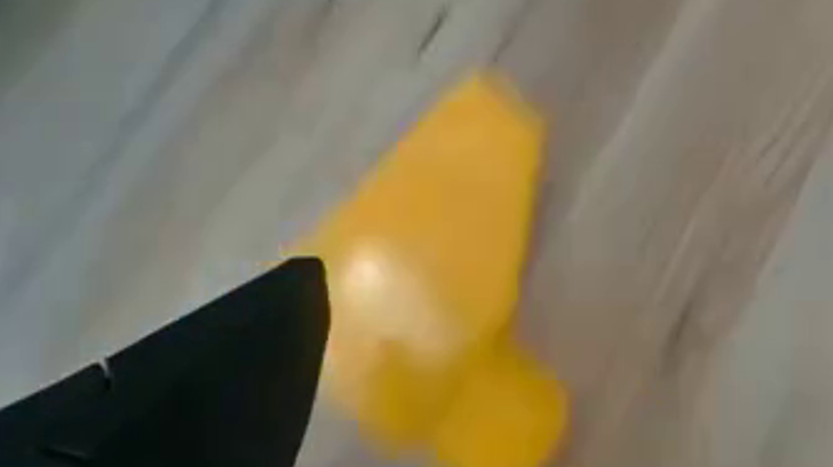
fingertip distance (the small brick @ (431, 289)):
0.042 meters.
